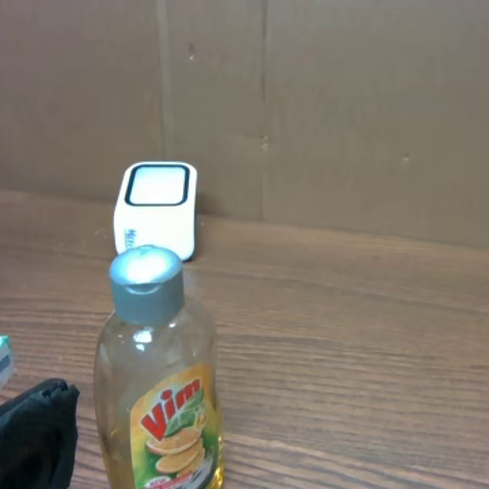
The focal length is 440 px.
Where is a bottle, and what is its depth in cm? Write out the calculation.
Location: (156, 406)
Endpoints: (95, 370), (214, 366)
Size in the image = √((214 - 95)² + (370 - 366)²) = 119 px
Physical size ≈ 5.5 cm
Depth = focal length · physical size / size in the image = 440 · 5.5 / 119 = 20.3 cm
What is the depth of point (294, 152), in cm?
60.6
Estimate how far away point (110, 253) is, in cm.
53.8
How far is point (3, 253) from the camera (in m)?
0.522
